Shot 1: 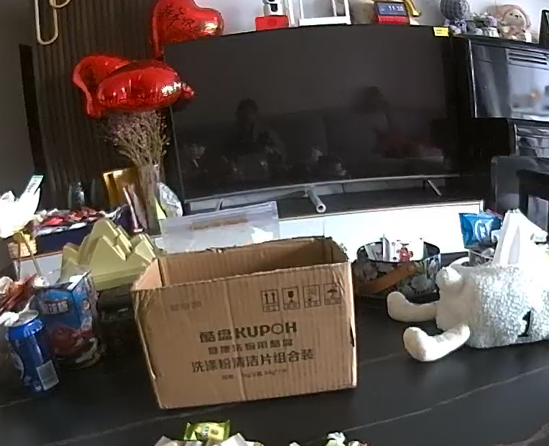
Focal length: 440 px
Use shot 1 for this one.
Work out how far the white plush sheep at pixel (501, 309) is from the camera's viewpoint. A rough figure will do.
approx. 20in

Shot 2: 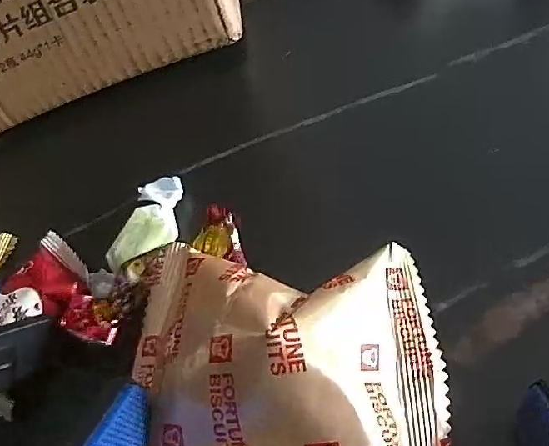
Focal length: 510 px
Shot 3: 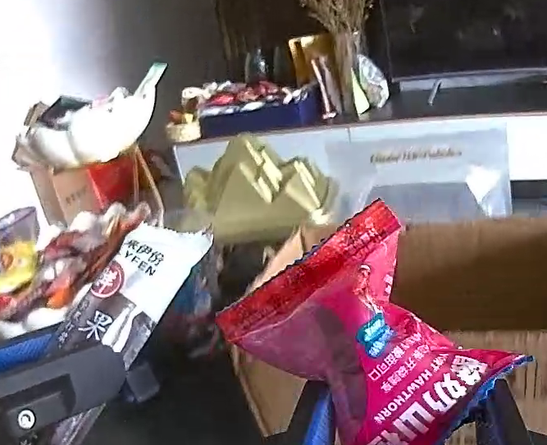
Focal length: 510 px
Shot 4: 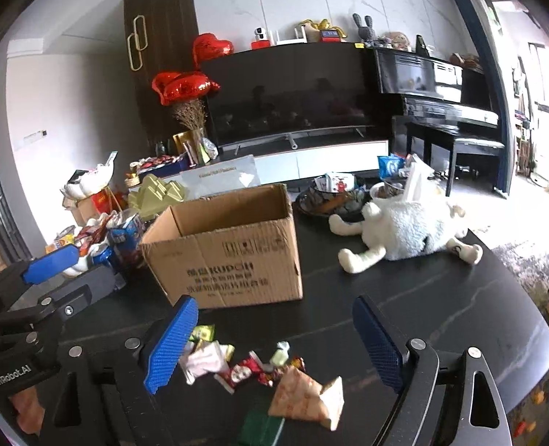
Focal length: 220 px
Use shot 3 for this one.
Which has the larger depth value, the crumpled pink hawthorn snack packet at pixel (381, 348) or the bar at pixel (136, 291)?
the bar

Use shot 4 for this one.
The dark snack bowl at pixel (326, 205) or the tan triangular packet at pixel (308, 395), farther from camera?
the dark snack bowl

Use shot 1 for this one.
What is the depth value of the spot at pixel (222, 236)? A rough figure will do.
approx. 29in

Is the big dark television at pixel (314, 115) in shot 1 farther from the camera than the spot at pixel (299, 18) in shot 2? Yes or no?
yes

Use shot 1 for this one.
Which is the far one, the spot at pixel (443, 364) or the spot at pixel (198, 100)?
the spot at pixel (198, 100)

